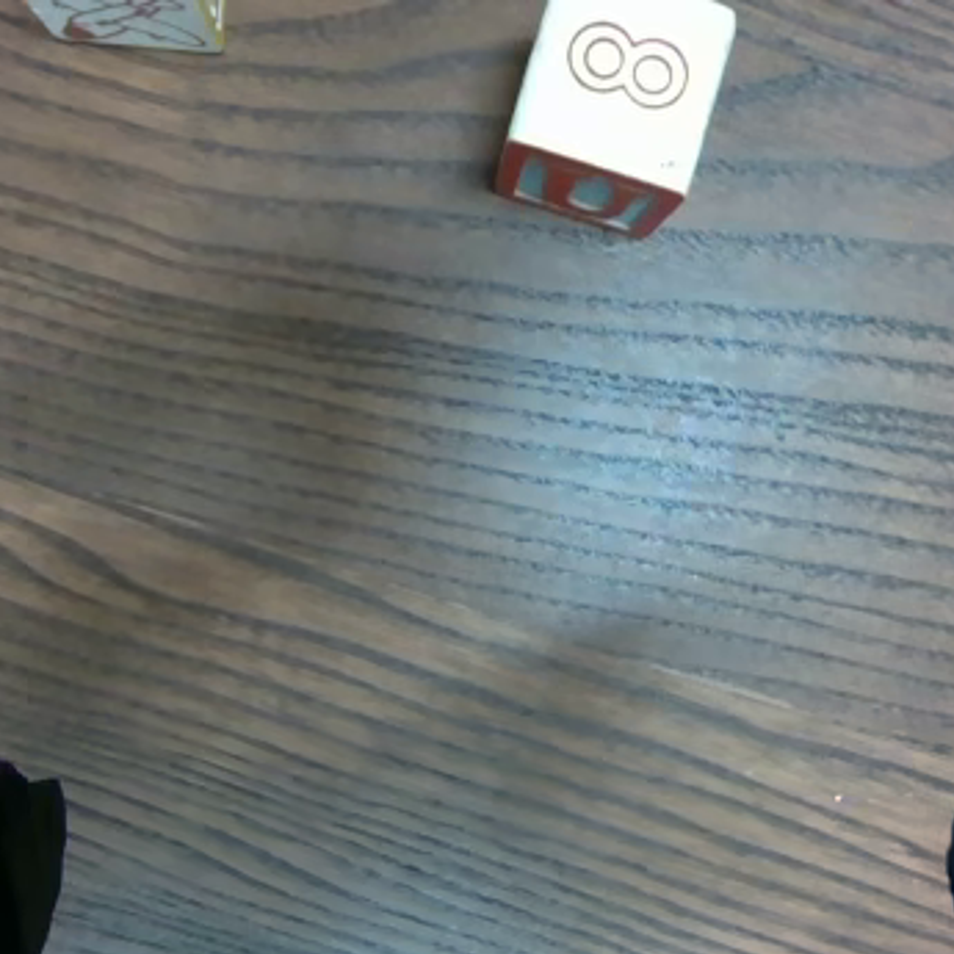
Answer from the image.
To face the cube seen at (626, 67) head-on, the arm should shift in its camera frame up.
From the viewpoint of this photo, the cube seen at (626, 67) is 5.5 inches away.
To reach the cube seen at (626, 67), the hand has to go right.
